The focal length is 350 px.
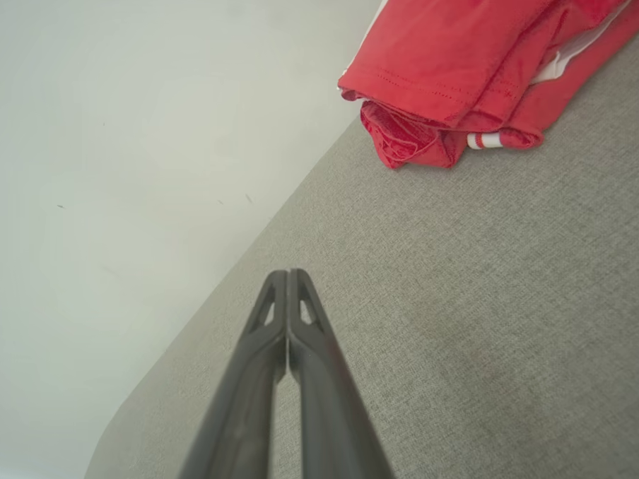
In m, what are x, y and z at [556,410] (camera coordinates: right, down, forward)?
(0.091, 0.066, 0.130)

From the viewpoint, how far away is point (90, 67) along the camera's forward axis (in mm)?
476

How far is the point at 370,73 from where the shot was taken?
26.3 cm

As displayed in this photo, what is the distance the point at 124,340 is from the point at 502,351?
72.3 cm

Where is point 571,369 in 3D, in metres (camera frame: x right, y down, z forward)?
(0.099, 0.051, 0.135)

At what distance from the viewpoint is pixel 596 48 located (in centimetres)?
20.1

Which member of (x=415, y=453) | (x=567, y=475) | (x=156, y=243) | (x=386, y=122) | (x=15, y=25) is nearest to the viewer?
(x=567, y=475)

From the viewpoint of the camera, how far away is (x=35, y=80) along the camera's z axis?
0.469 metres

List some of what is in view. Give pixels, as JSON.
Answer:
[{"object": "garment", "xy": [469, 54]}]

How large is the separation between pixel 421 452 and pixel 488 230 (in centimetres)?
12.1

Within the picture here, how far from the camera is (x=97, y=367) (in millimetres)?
687

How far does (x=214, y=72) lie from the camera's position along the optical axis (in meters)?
0.507

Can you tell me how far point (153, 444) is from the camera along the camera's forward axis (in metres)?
0.384

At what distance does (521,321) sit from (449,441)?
0.208 ft

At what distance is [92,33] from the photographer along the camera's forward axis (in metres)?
0.460

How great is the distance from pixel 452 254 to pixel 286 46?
1.417 feet

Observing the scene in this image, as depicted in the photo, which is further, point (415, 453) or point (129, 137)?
point (129, 137)

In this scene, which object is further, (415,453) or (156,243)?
(156,243)
